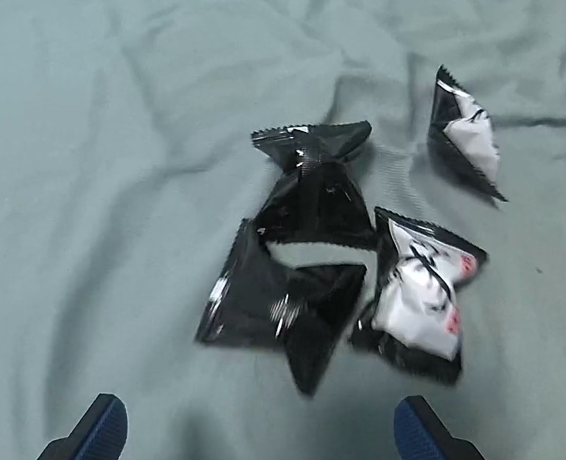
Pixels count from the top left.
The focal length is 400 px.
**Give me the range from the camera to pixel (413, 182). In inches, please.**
7.7 in

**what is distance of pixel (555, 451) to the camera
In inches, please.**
5.3 in

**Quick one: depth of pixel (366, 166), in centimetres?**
20.0 cm

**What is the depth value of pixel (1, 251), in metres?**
0.186 m

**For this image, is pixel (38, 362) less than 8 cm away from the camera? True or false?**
False

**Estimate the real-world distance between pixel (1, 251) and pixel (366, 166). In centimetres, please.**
20.7 cm

